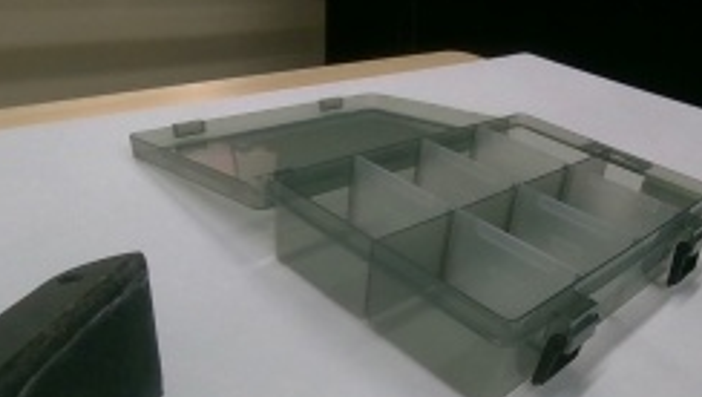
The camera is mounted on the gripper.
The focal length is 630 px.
Checking: how far is the point at (x=214, y=263) from the point at (x=602, y=153)? (Unit: m) Format: JSON
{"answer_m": 0.229}

The point at (x=317, y=352) is how far from the camera? (Unit: m) Format: JSON
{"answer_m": 0.237}

Next, the distance between the point at (x=527, y=375) and the point at (x=317, y=352). (Unit: m) Format: JSON
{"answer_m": 0.079}

What's the 3D distance the point at (x=133, y=303) to the point at (x=162, y=343)? (Unit: m) Format: JSON
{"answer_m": 0.165}

